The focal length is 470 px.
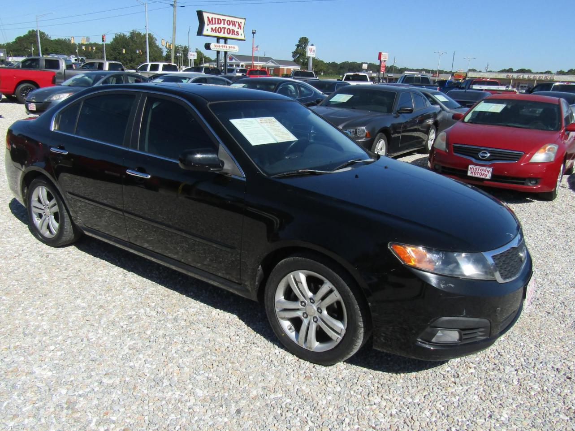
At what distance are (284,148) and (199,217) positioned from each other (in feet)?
2.63

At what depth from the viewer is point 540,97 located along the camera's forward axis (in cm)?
818

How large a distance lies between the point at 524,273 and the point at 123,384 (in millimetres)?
2471

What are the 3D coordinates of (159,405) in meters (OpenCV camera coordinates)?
(-0.68, 1.02, 2.50)

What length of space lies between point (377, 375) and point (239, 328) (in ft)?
3.26

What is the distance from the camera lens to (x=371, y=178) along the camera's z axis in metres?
3.31

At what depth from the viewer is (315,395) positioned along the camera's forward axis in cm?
266

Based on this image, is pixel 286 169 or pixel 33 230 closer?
pixel 286 169

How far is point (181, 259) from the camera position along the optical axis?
11.1 ft

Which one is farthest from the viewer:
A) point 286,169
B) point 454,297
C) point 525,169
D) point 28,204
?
point 525,169

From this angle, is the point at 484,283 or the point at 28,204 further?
the point at 28,204

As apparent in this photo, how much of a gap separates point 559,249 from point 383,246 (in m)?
3.58

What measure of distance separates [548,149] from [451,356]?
5.24 metres

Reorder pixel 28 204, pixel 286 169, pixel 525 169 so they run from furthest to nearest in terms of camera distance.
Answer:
pixel 525 169
pixel 28 204
pixel 286 169

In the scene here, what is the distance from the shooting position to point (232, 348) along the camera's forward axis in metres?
3.04

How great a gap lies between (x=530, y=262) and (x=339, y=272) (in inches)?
53.9

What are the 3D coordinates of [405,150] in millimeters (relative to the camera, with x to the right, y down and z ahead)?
(2389, -1316, 9455)

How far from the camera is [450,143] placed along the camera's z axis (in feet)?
23.2

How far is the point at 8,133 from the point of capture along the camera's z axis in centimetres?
463

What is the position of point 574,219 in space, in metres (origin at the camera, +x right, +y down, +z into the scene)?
(3.88, 0.05, 6.36)

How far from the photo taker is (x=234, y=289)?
319 centimetres

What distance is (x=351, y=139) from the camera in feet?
13.9
